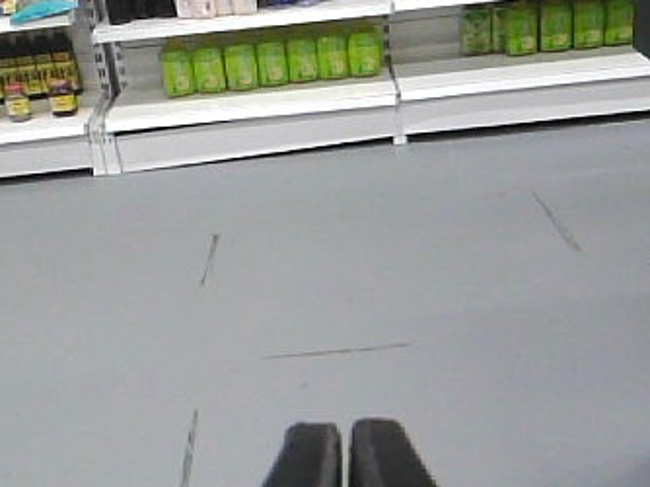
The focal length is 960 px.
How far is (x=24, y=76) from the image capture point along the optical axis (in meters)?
3.09

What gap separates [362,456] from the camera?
0.346ft

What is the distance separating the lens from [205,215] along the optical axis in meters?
2.60

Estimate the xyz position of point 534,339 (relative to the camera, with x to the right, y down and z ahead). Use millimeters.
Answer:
(407, 189, 1871)

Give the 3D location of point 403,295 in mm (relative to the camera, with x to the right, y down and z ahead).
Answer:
(170, 113, 2084)

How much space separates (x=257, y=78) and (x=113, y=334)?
1.24m

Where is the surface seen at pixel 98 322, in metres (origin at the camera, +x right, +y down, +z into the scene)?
(-0.496, 0.173, 2.113)

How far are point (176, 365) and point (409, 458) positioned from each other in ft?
6.08

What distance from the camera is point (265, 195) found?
2.67 meters

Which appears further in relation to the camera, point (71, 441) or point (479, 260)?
point (479, 260)

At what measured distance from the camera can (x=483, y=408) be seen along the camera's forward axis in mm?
1686

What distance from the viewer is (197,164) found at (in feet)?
9.69

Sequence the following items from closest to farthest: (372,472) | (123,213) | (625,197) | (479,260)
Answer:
1. (372,472)
2. (479,260)
3. (625,197)
4. (123,213)

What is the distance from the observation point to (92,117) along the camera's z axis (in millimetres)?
2983

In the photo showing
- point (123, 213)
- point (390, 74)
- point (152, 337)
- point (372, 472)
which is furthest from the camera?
point (390, 74)

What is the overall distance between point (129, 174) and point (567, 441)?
5.791ft

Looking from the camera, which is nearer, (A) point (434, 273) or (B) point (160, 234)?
(A) point (434, 273)

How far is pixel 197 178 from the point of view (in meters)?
2.85

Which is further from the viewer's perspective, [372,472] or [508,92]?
[508,92]

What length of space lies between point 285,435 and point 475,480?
0.35 meters

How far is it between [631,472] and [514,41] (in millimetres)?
1867

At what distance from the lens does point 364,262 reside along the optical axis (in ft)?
7.37

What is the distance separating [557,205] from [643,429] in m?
0.94
